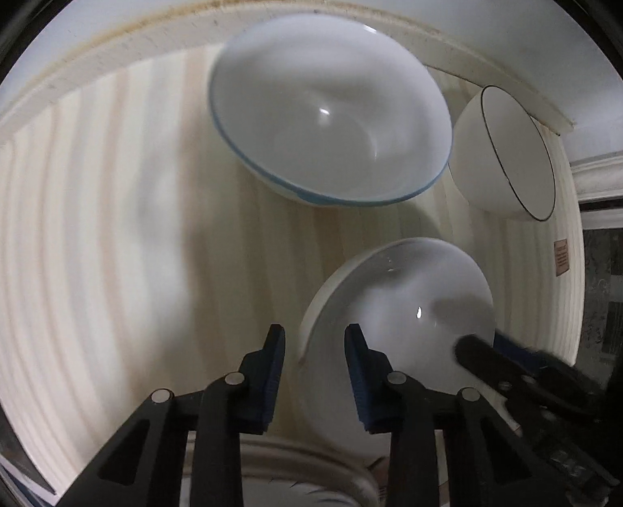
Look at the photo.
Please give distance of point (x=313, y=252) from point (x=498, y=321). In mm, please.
Roughly 209 mm in a straight line.
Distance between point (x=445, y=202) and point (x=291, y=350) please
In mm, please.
roughly 168 mm
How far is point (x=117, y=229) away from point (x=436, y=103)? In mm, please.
approx 222 mm
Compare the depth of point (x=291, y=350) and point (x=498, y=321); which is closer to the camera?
Going with point (x=291, y=350).
